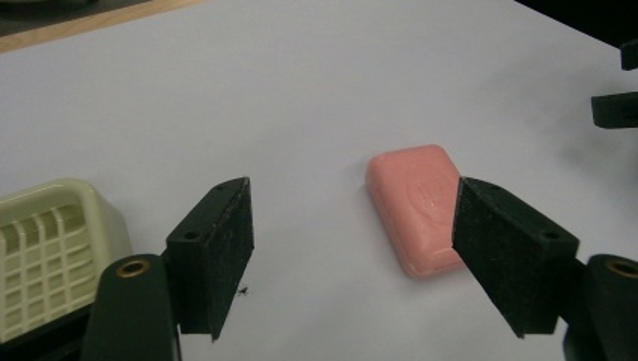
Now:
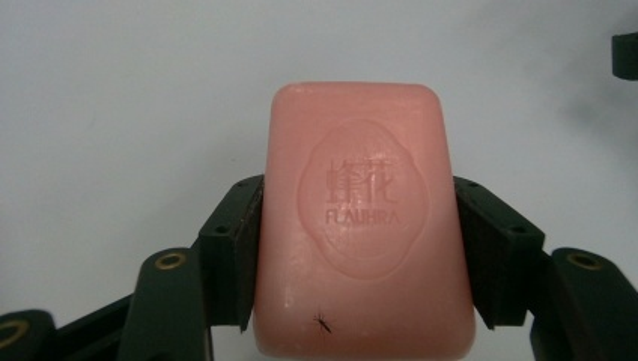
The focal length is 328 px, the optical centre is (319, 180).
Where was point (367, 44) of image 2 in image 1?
[406, 101]
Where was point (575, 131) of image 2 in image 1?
[567, 168]
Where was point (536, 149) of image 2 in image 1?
[538, 180]
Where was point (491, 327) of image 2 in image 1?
on the gripper
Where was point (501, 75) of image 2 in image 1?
[508, 127]
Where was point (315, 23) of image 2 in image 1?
[366, 85]
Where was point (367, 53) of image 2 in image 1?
[407, 107]
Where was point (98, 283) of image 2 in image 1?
hidden
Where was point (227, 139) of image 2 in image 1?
[307, 162]
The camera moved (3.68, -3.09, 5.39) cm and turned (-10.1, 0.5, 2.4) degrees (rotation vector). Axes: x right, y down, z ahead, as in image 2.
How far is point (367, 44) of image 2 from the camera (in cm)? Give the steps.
Match in image 1: (406, 101)
Lens distortion: small
Corrected for the turn = (406, 101) rotated by (10.1, -0.5, -2.4) degrees = (403, 33)
Shift in x = 403 - 367 = 36 px
Pixels from centre = 403 - 319 = 84 px
Depth = (focal length × move right - pixels from centre × move ahead) / shift = (328 × 3.68 - 84 × 5.39) / 36 = (1207.04 - 452.76) / 36 = 754.28 / 36 = 21.0 cm
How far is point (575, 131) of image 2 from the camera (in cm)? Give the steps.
Match in image 1: (567, 168)
Lens distortion: small
Corrected for the turn = (567, 168) rotated by (10.1, -0.5, -2.4) degrees = (567, 99)
Shift in y = 99 - 131 = -32 px
Pixels from centre = 99 - 180 = -81 px
Depth = (focal length × move down - pixels from centre × move ahead) / shift = (328 × (-3.09) - (-81) × 5.39) / (-32) = (-1013.52 - (-436.59)) / (-32) = -576.93 / (-32) = 18.0 cm
